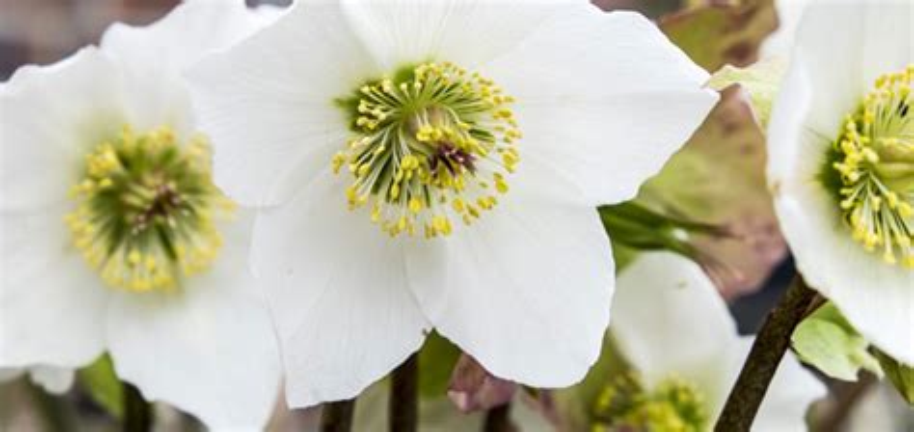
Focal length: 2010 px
Question: What's the range from the camera to the flower center disc near (429, 149)? A rough figure will do.
Answer: 11 inches.

Question: I need to know: is the point at (662, 68) nearer the camera than the point at (56, 355) is? Answer yes or no.
Answer: Yes.

Question: Taking depth into account, what's the distance between the flower center disc near (429, 149) and the white petal near (334, 294)? A rough figure will do.
Answer: 1 inch.

Question: What distance separates the point at (99, 184) from the camera? A rough figure will do.
Answer: 13 inches.

Question: how far between the green leaf near (833, 346) and the point at (56, 355)
A rough figure will do.
Answer: 5 inches.

